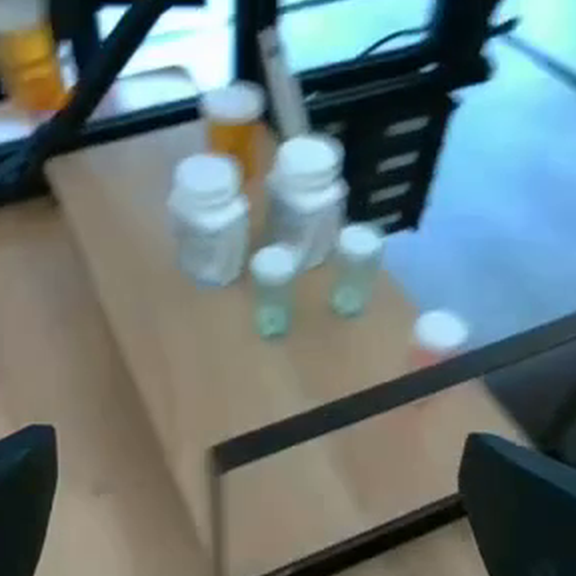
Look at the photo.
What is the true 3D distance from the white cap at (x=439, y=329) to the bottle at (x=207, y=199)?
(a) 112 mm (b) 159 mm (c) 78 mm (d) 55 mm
b
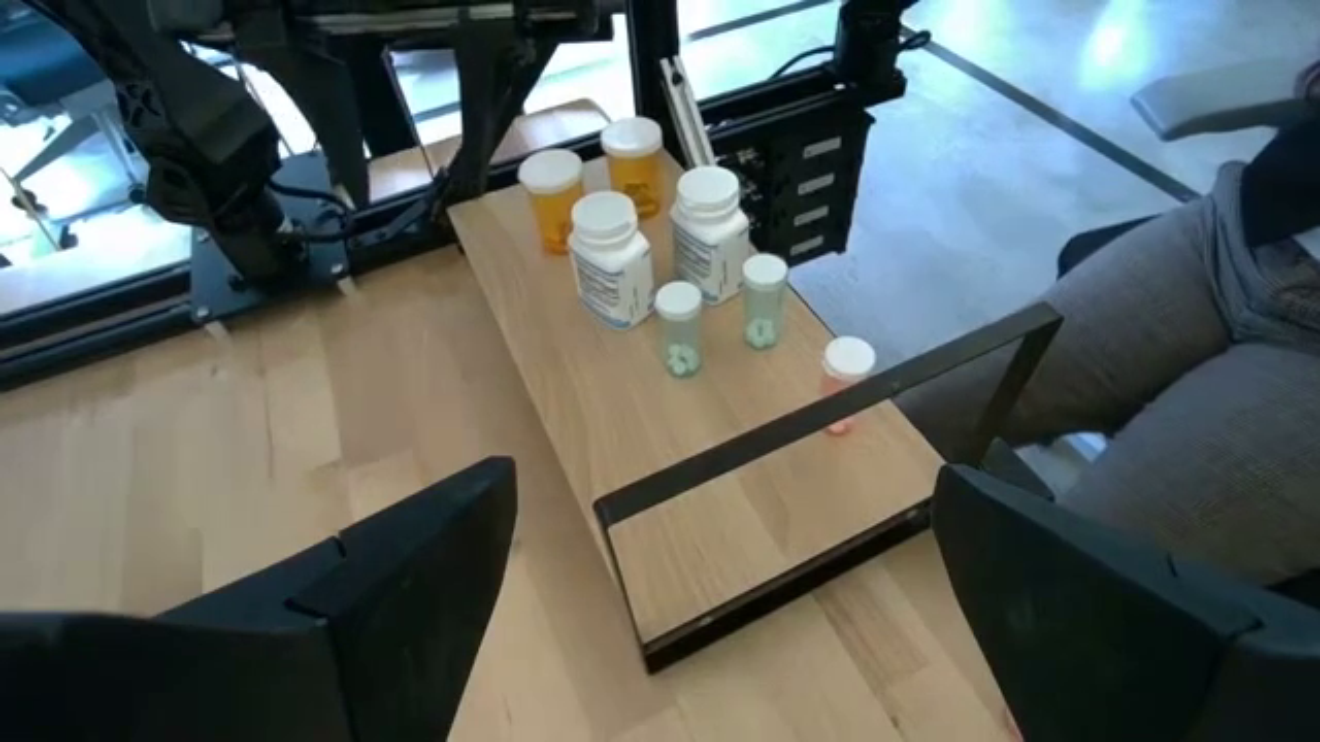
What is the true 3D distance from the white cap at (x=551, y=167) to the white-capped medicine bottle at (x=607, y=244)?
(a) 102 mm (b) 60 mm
a
